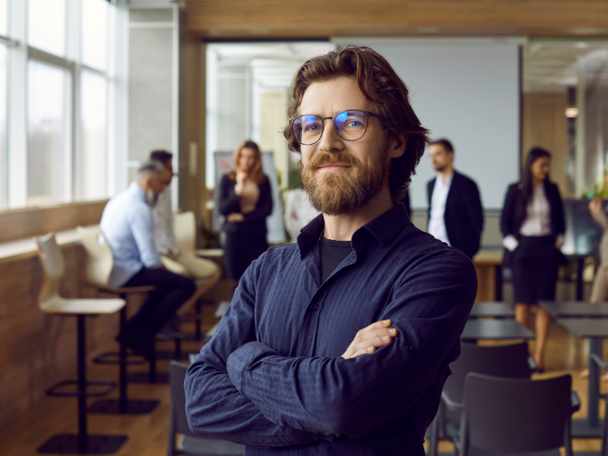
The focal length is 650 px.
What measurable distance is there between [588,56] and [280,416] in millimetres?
7977

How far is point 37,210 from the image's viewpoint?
16.3 ft

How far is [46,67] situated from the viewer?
216 inches

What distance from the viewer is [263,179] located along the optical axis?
18.1ft

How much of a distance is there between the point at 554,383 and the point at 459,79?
19.2 feet

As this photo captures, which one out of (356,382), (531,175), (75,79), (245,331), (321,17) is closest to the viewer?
(356,382)

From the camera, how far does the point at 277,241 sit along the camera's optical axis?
7.16 m

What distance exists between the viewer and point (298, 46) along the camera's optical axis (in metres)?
8.09

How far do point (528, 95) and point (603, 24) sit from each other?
45.6 inches

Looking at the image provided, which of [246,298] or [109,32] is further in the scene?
[109,32]

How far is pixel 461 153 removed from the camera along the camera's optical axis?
24.9 feet

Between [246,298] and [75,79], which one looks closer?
[246,298]

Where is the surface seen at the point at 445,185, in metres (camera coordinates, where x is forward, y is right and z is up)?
(4.73, 1.02, 0.31)

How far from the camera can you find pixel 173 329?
612cm

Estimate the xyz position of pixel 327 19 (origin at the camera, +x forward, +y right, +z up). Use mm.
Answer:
(7238, 266, 2312)

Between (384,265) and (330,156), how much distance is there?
222 mm

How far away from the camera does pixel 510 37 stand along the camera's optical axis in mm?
7447

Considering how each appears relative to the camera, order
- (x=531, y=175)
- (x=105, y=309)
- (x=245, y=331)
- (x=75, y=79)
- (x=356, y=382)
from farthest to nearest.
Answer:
(x=75, y=79) → (x=531, y=175) → (x=105, y=309) → (x=245, y=331) → (x=356, y=382)

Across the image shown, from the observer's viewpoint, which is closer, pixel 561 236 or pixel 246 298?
pixel 246 298

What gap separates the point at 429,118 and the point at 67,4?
4070mm

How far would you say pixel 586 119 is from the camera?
26.2ft

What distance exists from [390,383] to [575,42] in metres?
7.75

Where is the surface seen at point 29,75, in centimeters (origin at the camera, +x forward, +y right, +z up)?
(515, -217, 120)
